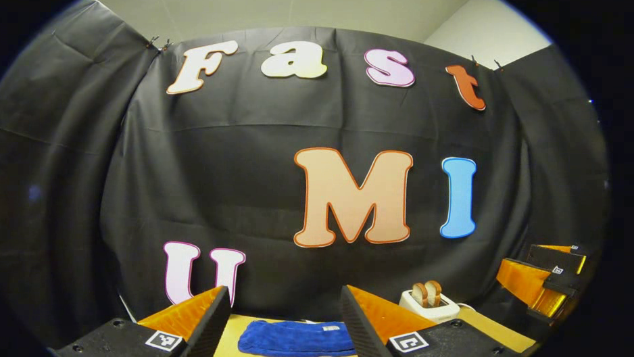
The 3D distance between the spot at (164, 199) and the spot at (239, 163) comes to 289 millimeters.
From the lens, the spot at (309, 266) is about 562 millimeters away.
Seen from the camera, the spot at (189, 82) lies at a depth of 677 millimeters.
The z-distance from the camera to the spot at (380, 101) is 686 millimeters.
